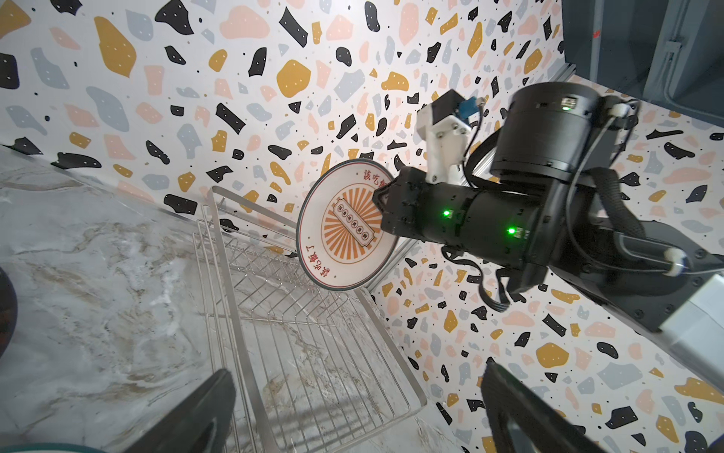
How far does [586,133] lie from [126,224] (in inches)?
21.37

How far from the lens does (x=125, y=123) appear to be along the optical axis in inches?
15.54

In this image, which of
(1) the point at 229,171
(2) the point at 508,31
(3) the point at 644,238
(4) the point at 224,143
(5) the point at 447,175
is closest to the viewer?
(3) the point at 644,238

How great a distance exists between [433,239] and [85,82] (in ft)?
1.653

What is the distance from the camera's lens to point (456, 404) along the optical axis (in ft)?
2.279

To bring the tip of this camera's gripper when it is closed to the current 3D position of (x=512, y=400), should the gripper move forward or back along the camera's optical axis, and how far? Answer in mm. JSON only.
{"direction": "back", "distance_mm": 19}

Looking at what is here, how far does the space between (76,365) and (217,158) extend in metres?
0.358

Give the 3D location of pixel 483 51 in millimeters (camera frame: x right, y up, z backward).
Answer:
(320, 437, -642)

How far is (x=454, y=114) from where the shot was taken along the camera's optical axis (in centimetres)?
25.0

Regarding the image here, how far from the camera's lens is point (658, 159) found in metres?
0.625

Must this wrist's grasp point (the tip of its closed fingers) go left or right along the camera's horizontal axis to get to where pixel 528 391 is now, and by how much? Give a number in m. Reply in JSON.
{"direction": "right", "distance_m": 0.053}

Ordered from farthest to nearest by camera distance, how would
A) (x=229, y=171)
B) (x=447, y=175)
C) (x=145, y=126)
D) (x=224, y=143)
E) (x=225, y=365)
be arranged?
(x=229, y=171) → (x=224, y=143) → (x=145, y=126) → (x=225, y=365) → (x=447, y=175)

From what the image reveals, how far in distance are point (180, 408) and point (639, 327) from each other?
0.843 ft

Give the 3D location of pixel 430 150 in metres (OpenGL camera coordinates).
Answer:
(0.077, 0.086, -0.271)

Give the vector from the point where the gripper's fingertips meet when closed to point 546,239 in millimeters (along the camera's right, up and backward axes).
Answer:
(128, 48, -77)

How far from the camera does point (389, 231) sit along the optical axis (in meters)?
0.253

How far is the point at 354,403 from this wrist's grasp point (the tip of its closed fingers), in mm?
422

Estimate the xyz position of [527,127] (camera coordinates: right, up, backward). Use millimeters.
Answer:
(117, 70, -174)

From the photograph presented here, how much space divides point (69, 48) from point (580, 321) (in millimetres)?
1028

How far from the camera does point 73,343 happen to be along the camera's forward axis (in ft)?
0.791

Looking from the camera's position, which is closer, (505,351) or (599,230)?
(599,230)

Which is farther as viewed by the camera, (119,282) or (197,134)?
(197,134)

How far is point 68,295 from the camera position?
0.874ft

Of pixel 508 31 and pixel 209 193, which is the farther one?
pixel 508 31

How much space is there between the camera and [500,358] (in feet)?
2.194

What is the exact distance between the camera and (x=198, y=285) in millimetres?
397

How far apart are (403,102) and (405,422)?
2.179 ft
